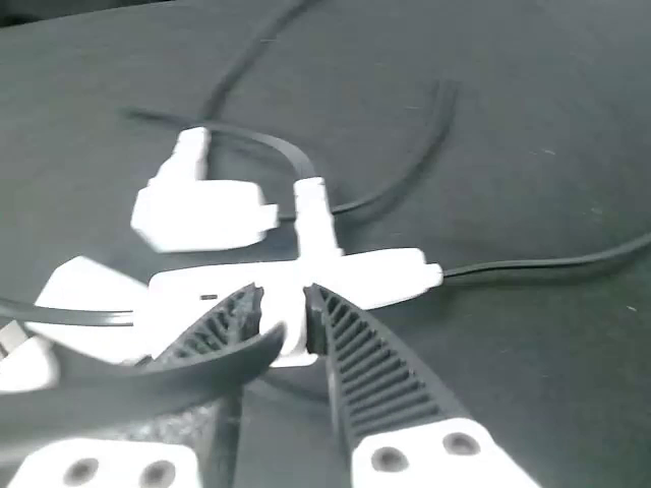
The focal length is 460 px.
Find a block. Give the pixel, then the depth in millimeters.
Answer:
[376,276], 183 millimeters

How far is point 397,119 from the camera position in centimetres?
24.4

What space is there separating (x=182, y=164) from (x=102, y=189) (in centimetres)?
5.6

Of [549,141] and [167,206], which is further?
[549,141]

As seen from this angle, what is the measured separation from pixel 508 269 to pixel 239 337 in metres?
0.143

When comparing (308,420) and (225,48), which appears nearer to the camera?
(308,420)

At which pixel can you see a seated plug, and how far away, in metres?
[312, 208], 0.200 metres

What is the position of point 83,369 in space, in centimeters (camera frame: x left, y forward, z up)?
(11.5, 21.2, -5.8)

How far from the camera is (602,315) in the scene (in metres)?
0.197

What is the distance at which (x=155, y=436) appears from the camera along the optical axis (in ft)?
0.257

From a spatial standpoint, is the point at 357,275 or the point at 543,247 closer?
the point at 357,275

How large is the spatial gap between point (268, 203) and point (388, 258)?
0.077 m

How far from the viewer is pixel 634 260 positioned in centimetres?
20.5

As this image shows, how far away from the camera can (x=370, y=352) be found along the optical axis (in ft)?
0.345

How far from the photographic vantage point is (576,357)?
19.2 centimetres

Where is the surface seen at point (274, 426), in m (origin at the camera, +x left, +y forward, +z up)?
(0.026, 0.194, -0.077)

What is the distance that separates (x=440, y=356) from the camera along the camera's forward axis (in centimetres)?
19.8

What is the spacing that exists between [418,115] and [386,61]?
0.134 ft

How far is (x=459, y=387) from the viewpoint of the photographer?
0.192 metres
